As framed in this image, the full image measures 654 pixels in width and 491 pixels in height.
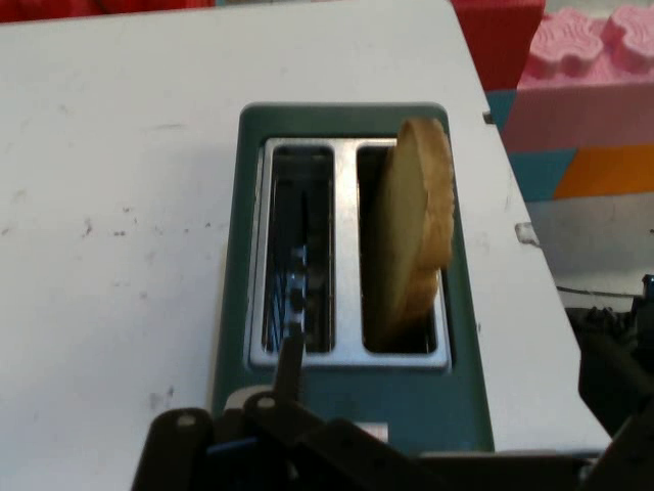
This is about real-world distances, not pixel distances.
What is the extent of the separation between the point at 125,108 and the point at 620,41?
0.789 meters

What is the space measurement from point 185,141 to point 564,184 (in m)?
0.855

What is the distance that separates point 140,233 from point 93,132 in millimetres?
128

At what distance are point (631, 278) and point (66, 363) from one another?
1.019 metres

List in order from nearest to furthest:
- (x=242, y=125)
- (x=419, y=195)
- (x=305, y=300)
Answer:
(x=419, y=195)
(x=242, y=125)
(x=305, y=300)

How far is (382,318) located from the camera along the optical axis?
333 millimetres

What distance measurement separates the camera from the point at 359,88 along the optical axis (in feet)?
2.004

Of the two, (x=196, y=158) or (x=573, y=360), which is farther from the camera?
(x=196, y=158)

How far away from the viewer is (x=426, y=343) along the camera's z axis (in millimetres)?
306

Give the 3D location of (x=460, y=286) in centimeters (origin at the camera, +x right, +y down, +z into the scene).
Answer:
(6.6, 2.1, 30.9)

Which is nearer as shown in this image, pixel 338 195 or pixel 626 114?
pixel 338 195

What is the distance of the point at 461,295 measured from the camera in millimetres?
306

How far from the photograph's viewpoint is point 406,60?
0.633 metres

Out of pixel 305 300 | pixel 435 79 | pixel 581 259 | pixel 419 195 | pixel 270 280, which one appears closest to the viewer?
pixel 419 195

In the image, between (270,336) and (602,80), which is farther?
(602,80)

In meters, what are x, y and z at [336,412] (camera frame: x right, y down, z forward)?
(0.004, 0.074, 0.271)

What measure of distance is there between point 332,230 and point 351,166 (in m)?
0.043

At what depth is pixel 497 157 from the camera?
1.845 ft

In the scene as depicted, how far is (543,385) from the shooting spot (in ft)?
1.460

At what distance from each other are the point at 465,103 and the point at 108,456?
43.5 centimetres

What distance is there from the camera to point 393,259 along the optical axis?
1.057 feet

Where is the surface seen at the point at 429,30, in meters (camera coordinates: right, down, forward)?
(0.108, -0.228, 0.660)

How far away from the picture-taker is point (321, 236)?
1.380ft
